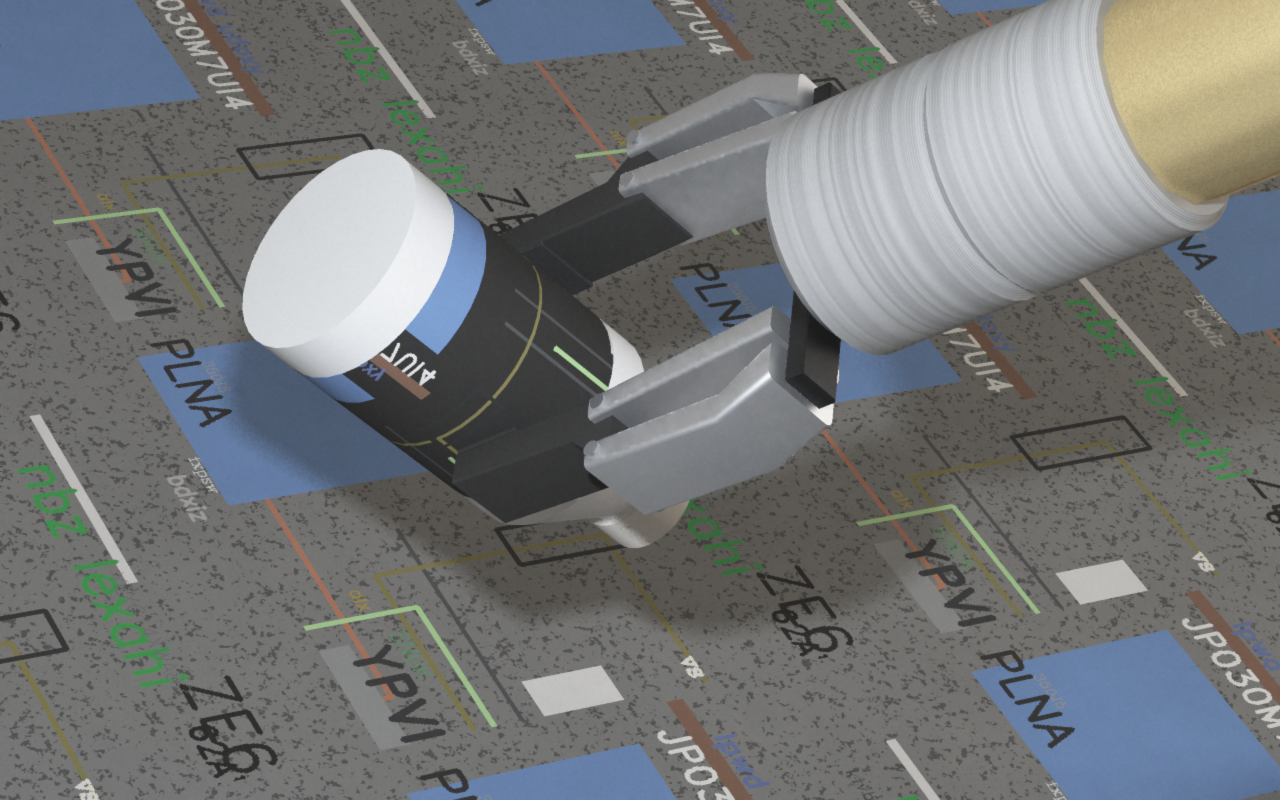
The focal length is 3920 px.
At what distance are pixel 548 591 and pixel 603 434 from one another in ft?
1.08

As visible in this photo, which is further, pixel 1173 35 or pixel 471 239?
pixel 471 239

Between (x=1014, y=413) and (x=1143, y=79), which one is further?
(x=1014, y=413)

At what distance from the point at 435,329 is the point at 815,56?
0.64m

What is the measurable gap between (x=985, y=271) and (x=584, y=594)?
398mm

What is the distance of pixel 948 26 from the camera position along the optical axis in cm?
167.4

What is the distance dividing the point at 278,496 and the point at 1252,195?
0.49 metres

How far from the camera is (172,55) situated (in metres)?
1.52

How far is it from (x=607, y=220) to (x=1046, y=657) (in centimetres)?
36.6

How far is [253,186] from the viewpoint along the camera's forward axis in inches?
57.78

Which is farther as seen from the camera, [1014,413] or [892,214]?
[1014,413]

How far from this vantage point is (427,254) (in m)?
1.01

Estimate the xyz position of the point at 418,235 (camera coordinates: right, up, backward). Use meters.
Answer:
(-0.057, 0.043, -1.012)

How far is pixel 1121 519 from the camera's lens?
1.44 metres

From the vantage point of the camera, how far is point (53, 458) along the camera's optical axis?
132.2cm

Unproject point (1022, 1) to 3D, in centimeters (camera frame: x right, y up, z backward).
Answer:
(16.7, 17.3, -170.4)

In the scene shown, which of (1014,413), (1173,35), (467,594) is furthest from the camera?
(1014,413)

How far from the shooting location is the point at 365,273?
101.2cm

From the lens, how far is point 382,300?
1008 millimetres

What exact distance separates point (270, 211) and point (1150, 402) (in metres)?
0.34

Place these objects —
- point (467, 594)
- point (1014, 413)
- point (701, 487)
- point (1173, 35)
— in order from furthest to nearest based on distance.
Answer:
point (1014, 413), point (467, 594), point (701, 487), point (1173, 35)

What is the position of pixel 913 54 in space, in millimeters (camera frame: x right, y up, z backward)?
(115, 146, -1650)

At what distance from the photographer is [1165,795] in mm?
1323
